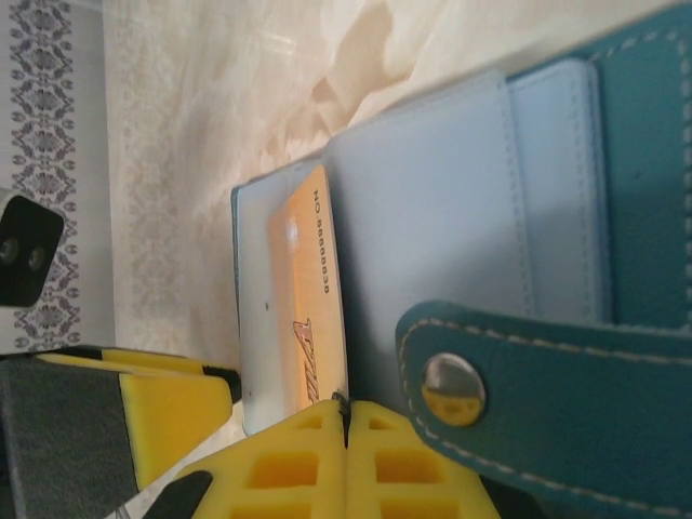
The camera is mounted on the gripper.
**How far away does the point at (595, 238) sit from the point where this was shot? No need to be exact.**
62mm.

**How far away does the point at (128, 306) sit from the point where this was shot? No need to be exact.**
445mm.

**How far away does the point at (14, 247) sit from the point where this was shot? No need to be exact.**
161mm.

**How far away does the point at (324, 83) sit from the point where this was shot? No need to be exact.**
133mm.

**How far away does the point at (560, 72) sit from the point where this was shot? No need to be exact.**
64mm.

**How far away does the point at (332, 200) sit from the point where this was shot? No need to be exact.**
109mm.

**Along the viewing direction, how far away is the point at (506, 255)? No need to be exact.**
73mm.

